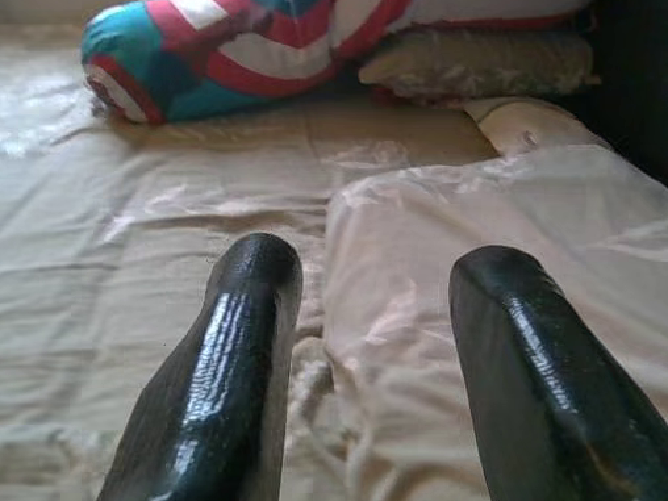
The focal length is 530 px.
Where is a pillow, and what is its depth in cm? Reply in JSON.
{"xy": [422, 63], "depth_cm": 88.4}
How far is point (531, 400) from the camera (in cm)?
6.7
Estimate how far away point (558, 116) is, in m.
0.86
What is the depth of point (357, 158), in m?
0.84
